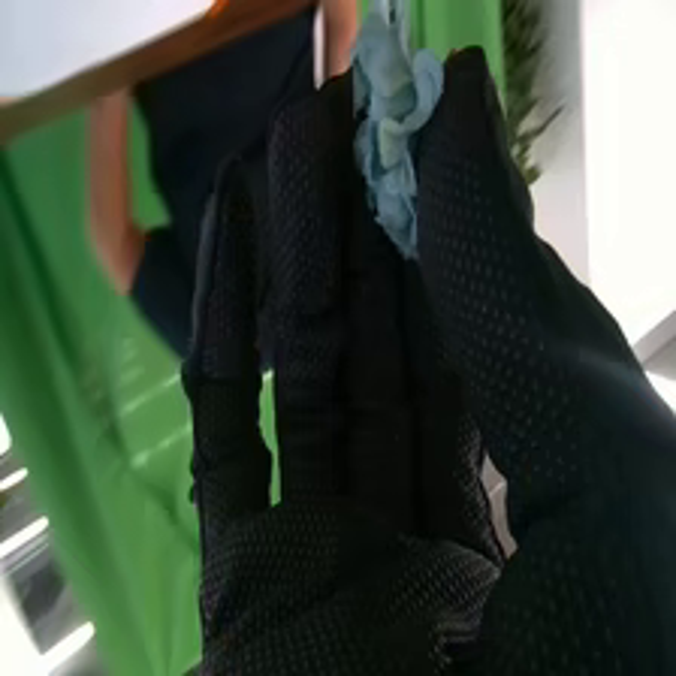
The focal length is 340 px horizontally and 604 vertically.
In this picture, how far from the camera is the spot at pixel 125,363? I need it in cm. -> 112.5 cm.
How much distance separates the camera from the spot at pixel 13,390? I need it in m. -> Depth: 1.018 m.
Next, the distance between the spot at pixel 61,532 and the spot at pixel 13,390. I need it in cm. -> About 30.3 cm, straight-line.
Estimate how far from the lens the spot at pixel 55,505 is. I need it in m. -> It's 1.111 m away.
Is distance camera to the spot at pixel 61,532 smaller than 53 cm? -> no
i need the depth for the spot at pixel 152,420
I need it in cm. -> Around 118.0 cm.
